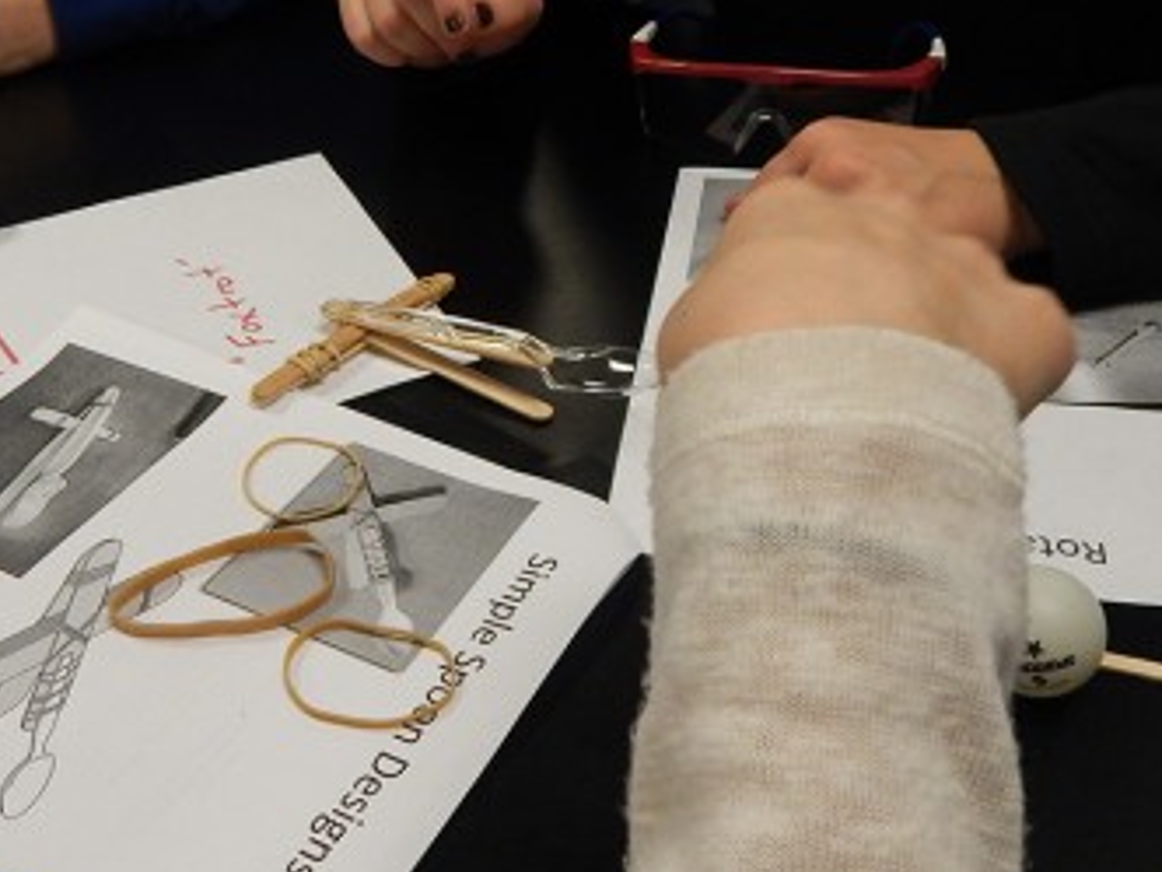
<question>How far into the scene is the rubber band located at x=222, y=555, counting from the camera in cm? Just the number.</question>
<answer>77.8</answer>
<question>Estimate, in the real 3D scene, the distance from the rubber band located at x=222, y=555 to the small white ball located at x=1058, y=635. Report lengths in cm. Just the number.</question>
<answer>28.7</answer>
<question>Camera distance of the white paper handout located at x=152, y=726 in cm? Just the number.</question>
<answer>71.5</answer>
<question>Roughly how long would you say the small white ball is in cm? Just the number.</question>
<answer>4.1</answer>
<question>checking depth order, the small white ball or the wooden popsicle stick located at x=341, y=344 nearer the camera?</question>
<answer>small white ball</answer>
